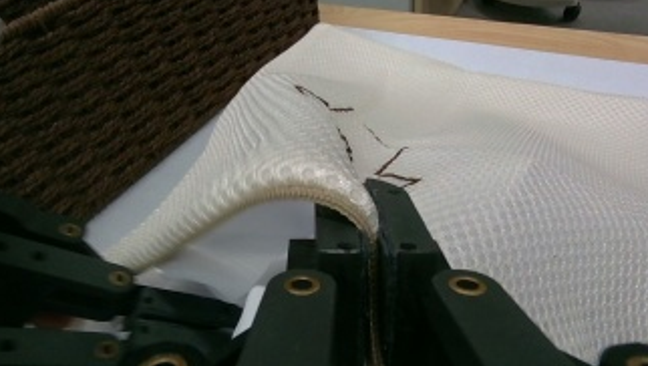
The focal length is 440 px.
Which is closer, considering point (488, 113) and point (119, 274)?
point (119, 274)

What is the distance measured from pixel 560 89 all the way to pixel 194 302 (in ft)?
0.89

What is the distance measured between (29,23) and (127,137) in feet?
0.28

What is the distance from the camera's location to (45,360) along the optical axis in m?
0.11

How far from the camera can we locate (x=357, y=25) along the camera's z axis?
45.2 cm

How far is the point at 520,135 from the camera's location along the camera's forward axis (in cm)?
26.1

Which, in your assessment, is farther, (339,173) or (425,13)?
(425,13)

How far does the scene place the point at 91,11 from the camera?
0.795 ft

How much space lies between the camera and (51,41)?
0.23 metres

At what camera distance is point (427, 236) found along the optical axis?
8.4 centimetres

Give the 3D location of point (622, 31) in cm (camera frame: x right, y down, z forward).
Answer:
(93.9, -47.7, 138.0)

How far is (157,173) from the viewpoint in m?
0.30

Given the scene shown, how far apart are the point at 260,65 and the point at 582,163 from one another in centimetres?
25.6

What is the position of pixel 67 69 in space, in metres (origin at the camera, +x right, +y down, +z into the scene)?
(-0.143, -0.063, 0.241)

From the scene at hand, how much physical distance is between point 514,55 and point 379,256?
33.7 centimetres

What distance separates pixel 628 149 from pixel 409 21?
258 mm

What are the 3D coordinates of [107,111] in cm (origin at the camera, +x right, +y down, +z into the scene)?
(-13.4, -4.4, 26.8)

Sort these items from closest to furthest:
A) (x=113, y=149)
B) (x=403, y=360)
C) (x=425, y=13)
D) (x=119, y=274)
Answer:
(x=403, y=360)
(x=119, y=274)
(x=113, y=149)
(x=425, y=13)

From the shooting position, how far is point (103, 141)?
0.890ft

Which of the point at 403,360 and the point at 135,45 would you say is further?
the point at 135,45

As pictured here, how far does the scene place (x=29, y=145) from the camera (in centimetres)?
23.6

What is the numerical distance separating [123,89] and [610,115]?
304mm

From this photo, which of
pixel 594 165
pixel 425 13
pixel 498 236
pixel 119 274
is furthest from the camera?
pixel 425 13
